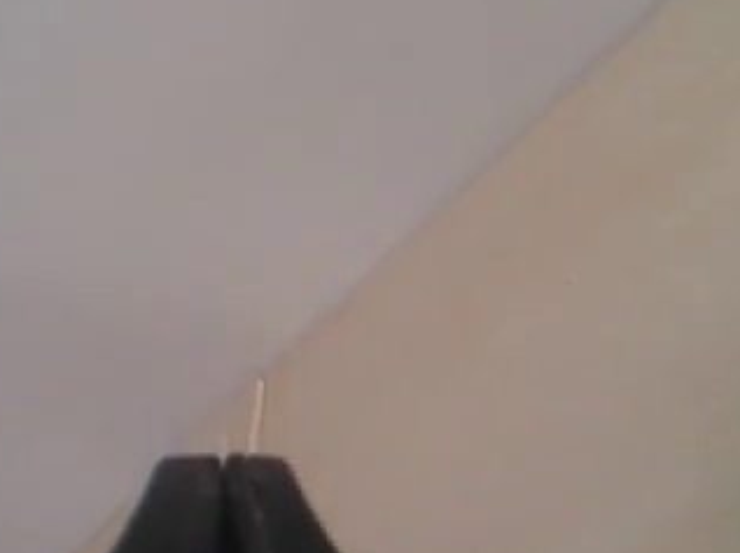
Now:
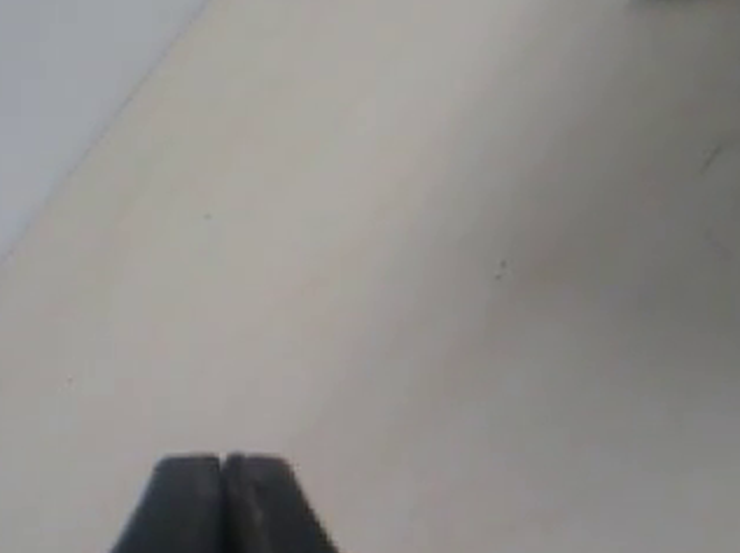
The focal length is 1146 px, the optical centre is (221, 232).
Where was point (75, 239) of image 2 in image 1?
[429, 285]
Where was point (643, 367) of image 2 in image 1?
out of view
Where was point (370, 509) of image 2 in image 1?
out of view
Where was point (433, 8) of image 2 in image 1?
out of view
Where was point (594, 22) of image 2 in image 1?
out of view
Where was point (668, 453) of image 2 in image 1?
out of view
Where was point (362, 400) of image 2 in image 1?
out of view
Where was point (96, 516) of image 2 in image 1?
out of view
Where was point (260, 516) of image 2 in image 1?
on the gripper
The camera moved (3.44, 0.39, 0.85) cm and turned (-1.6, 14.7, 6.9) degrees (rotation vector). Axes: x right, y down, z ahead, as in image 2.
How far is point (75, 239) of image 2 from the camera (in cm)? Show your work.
Match in image 1: (429, 285)
Lens distortion: small
Without the rotation = (429, 285) rotated by (1.6, -14.7, -6.9) degrees = (136, 245)
Disparity in x = 136 - 75 = 61 px
Pixels from centre = 136 - 221 = -85 px
Depth = (focal length × move right - pixels from centre × move ahead) / disparity = (1146 × 3.44 - (-85) × 0.85) / 61 = (3942.24 - (-72.25)) / 61 = 4014.49 / 61 = 65.8 cm
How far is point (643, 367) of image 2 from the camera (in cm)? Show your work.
Match in image 1: out of view, so can't triangulate
Depth ≈ 29.9 cm
